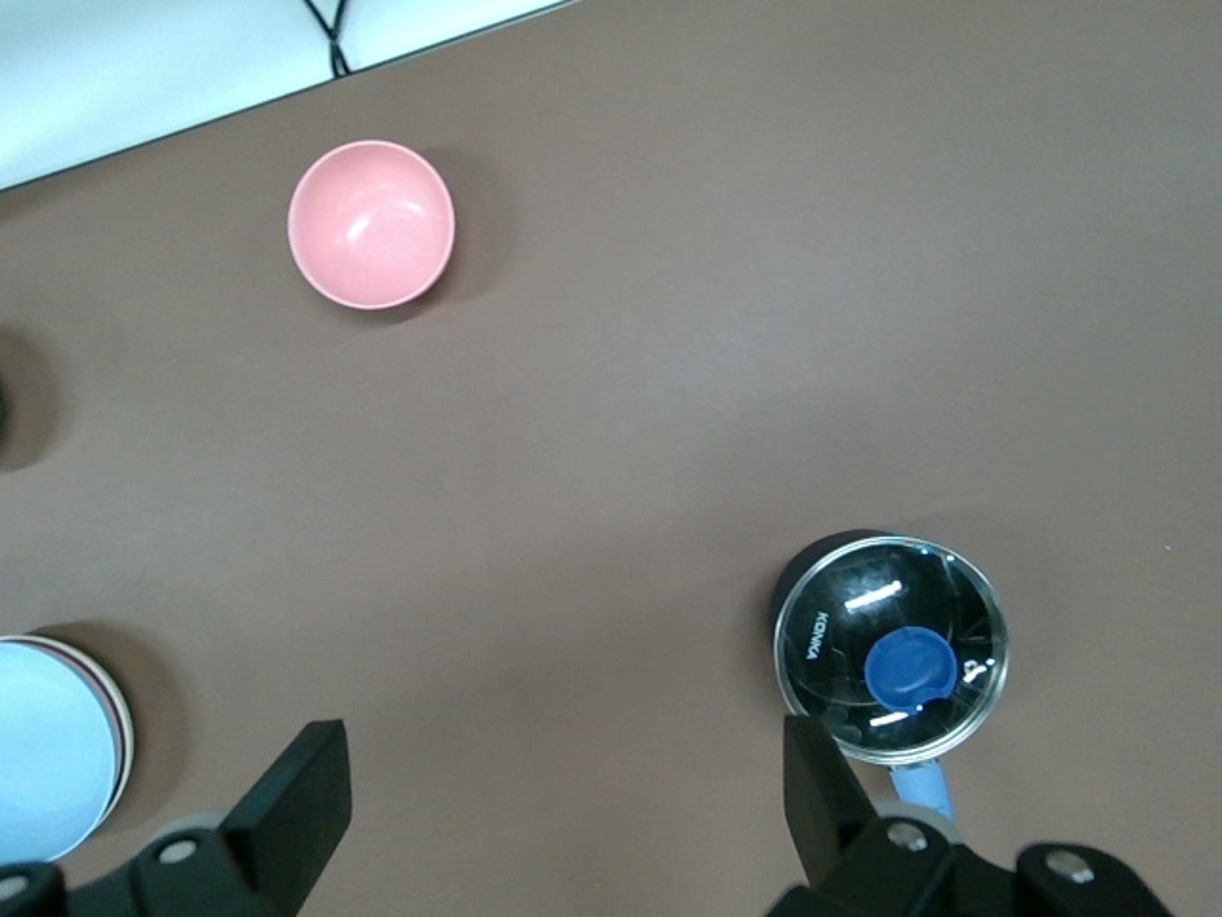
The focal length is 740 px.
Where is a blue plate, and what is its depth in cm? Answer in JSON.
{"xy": [41, 751], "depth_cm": 65.5}
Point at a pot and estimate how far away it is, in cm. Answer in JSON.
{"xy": [894, 652], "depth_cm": 50.4}
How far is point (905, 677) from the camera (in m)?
0.506
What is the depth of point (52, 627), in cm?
68.4
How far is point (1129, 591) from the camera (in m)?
0.613
